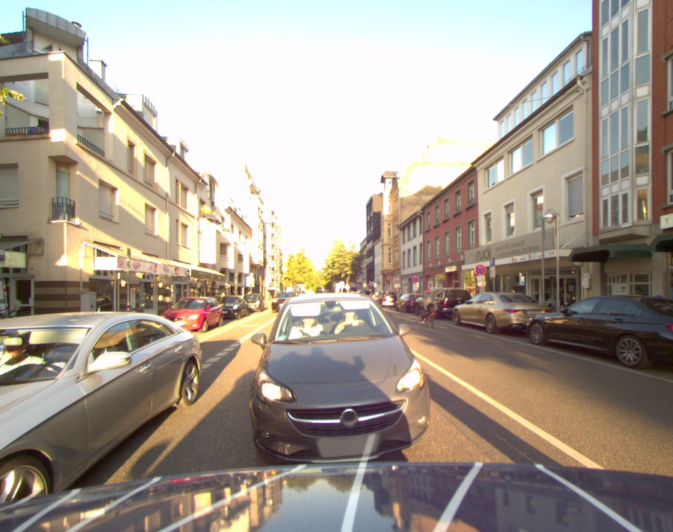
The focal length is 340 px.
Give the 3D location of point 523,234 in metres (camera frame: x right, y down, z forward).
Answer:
(9.78, -1.64, 17.29)

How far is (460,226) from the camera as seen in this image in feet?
83.6

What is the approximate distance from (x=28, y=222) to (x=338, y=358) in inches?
622

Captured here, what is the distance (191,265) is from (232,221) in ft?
46.2

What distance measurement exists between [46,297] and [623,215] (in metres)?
21.8

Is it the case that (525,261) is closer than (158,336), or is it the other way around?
(158,336)

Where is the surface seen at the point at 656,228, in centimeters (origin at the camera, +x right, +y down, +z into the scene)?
(1000, -117, 1003)

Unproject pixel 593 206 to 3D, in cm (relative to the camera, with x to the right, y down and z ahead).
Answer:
(1001, -230, 1277)

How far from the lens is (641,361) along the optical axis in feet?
19.2

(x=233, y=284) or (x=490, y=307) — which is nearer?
(x=490, y=307)

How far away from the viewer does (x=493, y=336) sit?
1137 centimetres

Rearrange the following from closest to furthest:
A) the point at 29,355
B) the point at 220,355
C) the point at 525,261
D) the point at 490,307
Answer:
1. the point at 29,355
2. the point at 220,355
3. the point at 490,307
4. the point at 525,261

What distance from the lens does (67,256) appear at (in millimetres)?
13752

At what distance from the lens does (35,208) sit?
45.7 ft

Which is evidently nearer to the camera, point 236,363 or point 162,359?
point 162,359

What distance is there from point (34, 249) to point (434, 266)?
26.4 m

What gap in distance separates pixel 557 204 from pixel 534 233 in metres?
1.89

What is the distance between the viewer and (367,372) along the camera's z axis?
3100 millimetres

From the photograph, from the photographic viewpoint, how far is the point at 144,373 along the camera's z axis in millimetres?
3763

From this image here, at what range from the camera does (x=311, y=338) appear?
4809 millimetres

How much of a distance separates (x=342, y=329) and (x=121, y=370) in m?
2.56

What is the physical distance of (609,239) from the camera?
11400 mm

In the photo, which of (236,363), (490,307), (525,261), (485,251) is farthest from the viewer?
(485,251)
